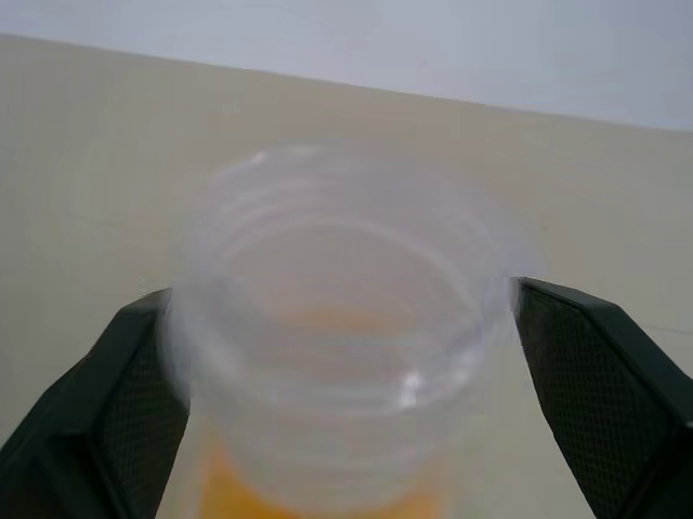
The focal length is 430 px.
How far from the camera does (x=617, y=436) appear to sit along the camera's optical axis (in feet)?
0.211

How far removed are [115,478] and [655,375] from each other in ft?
0.259

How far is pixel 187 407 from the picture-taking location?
9.0 cm

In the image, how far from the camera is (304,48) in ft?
1.477

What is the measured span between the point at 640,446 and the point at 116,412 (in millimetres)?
75

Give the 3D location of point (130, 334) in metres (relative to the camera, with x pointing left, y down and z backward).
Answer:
(0.034, 0.012, -0.070)

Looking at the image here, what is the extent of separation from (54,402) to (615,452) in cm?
8.3

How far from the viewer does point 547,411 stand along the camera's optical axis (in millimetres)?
83

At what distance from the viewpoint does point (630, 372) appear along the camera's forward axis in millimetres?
62

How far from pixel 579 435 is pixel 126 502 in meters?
0.074

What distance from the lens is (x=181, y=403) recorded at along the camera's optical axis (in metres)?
0.085

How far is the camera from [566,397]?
7.6 centimetres

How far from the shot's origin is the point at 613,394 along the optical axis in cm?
6.5

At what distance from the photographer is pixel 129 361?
0.213 ft

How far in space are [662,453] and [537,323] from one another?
1.29 inches

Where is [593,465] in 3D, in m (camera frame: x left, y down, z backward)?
(-0.041, 0.034, -0.069)

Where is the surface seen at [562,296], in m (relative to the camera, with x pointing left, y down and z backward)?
(-0.041, 0.007, -0.079)
